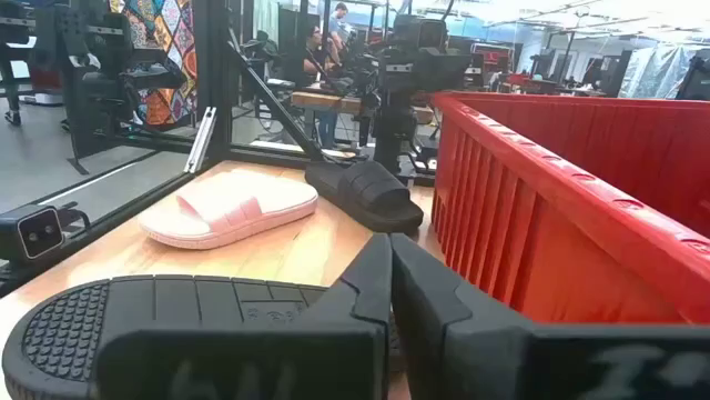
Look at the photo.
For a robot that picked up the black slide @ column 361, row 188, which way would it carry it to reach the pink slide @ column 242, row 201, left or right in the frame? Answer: left
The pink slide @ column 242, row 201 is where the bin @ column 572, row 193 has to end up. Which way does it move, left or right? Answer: left
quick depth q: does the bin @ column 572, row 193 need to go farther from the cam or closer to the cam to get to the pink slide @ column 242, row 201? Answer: farther
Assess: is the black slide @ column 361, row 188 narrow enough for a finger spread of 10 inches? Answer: yes
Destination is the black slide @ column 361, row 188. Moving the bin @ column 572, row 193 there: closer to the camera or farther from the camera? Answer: farther
